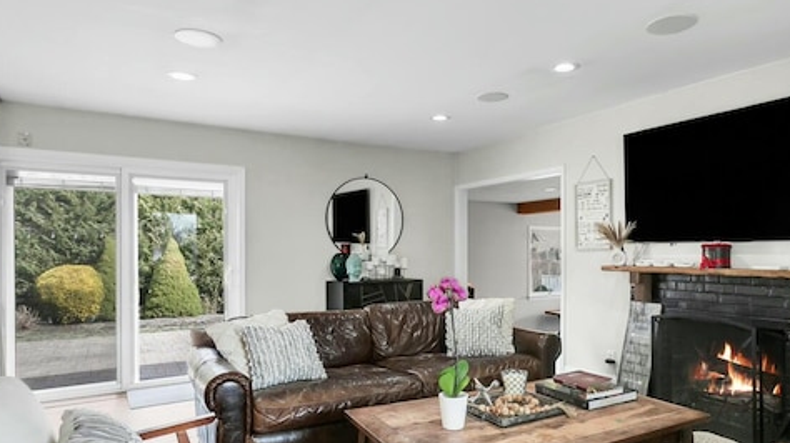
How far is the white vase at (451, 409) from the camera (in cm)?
229.3
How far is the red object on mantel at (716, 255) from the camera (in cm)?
364.1
